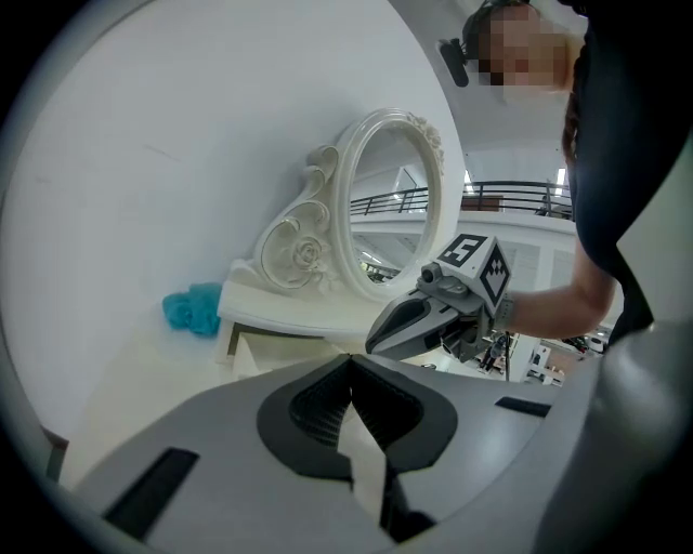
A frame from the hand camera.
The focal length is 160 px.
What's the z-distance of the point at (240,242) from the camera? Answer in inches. 10.9 in.
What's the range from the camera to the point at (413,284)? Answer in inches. 23.5 in.
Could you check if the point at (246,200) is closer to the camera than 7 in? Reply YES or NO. NO.
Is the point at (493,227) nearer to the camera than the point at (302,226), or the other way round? The point at (302,226).
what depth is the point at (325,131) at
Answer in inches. 12.7 in.
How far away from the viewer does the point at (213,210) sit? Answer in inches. 9.2 in.
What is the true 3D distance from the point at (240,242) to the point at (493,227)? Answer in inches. 125.9 in.
